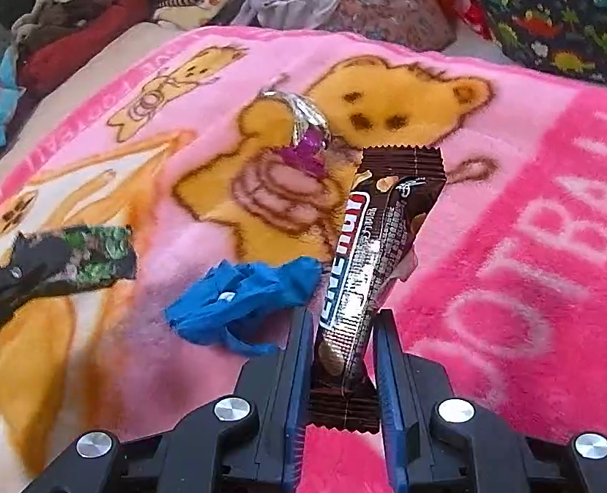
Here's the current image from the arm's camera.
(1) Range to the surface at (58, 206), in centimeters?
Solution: ~46.9cm
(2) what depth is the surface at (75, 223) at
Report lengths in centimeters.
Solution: ~41.2cm
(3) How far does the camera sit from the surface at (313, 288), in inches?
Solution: ~9.1in
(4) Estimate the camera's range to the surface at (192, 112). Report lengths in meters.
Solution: ~0.455m
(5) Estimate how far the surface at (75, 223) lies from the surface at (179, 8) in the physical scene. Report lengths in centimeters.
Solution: ~130.7cm
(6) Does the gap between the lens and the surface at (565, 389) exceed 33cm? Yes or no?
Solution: No
